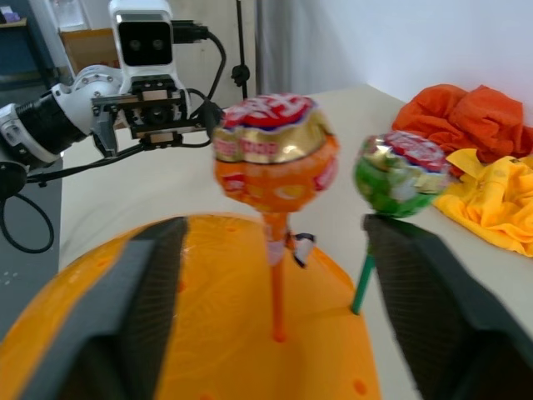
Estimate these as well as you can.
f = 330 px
- What is the direct line distance between the green lollipop at (x=400, y=173) and the orange lollipop at (x=275, y=154)? Roughly is fine.
- Around 4 centimeters
- I'd like to know the width of the green lollipop at (x=400, y=173). Roughly is fine.
- Around 3 centimeters
- i need the depth for the orange lollipop at (x=275, y=154)
Roughly is fine.
- Around 9 centimeters
